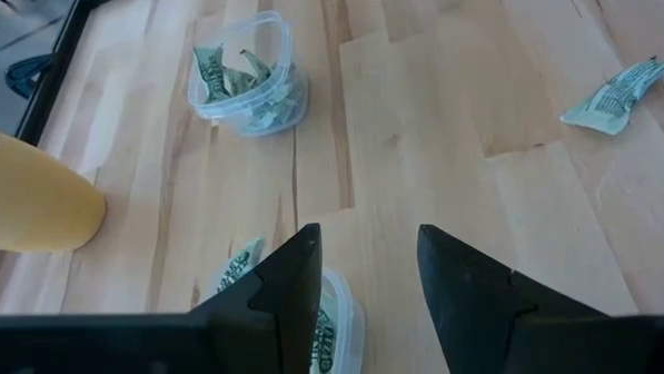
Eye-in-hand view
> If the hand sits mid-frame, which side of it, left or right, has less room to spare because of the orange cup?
left
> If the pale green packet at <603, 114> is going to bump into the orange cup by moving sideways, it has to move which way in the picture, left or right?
left
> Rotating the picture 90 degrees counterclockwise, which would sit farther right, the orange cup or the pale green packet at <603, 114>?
the orange cup
